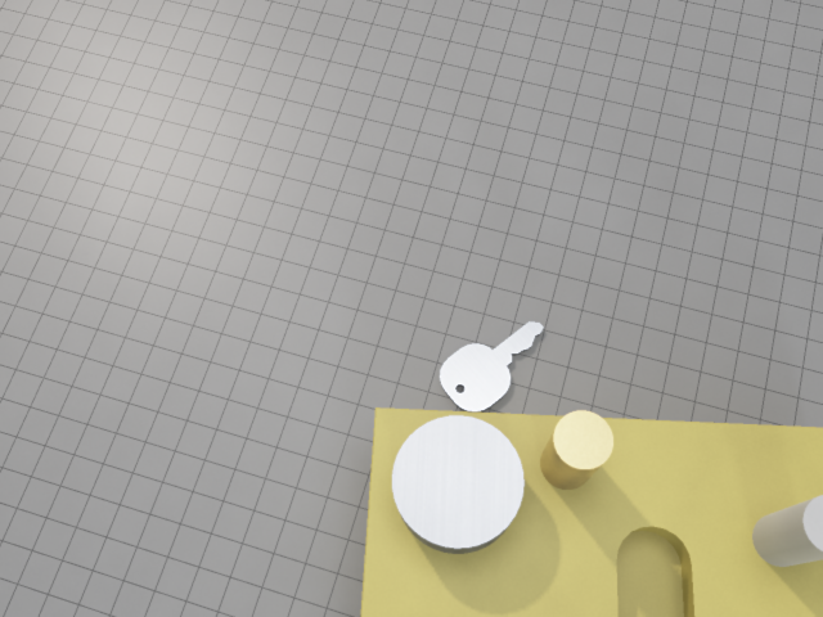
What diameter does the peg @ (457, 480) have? 0.04 m
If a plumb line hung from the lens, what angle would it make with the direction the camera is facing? 21°
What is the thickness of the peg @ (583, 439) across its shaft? 0.02 m
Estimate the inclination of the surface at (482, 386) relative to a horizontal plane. 0°
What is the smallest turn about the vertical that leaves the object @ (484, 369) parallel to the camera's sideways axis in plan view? 38°
